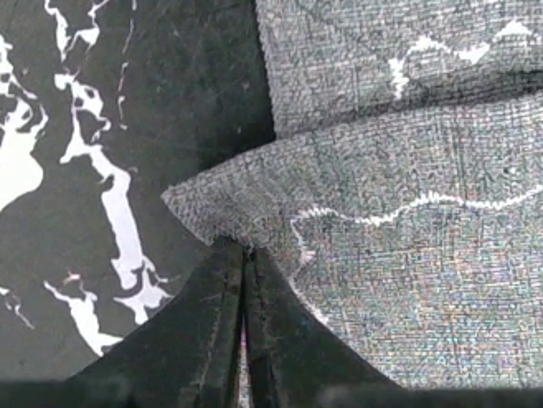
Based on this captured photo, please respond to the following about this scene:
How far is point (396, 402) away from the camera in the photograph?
3.4 centimetres

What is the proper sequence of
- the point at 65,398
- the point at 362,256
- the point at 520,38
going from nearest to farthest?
the point at 65,398 → the point at 520,38 → the point at 362,256

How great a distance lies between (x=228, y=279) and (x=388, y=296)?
46 mm

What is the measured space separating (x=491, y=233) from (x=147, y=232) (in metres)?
0.070

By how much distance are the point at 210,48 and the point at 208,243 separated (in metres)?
0.042

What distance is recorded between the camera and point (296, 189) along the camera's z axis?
5.55 inches

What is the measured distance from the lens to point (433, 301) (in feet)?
0.499

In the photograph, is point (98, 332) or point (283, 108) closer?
point (283, 108)

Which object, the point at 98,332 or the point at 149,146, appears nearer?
the point at 149,146

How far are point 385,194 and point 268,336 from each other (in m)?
0.055

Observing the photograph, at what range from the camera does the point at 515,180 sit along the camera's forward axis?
0.137m

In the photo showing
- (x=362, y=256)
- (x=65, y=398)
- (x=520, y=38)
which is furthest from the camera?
(x=362, y=256)

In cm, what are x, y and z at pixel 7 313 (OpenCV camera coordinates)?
(-6.1, 2.5, 16.3)

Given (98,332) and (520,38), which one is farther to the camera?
(98,332)

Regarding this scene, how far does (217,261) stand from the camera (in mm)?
130

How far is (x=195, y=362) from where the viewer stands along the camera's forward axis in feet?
0.280

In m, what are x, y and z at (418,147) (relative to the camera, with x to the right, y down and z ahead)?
(0.027, -0.011, 0.135)

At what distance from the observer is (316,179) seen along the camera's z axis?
139 millimetres

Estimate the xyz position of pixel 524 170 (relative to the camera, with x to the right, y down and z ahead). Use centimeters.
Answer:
(4.7, -0.6, 13.6)

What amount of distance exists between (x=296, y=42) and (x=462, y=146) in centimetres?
3.7

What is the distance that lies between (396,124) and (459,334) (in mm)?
51

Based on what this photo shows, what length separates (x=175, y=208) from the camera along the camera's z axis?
14.5cm

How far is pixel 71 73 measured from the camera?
0.135 meters
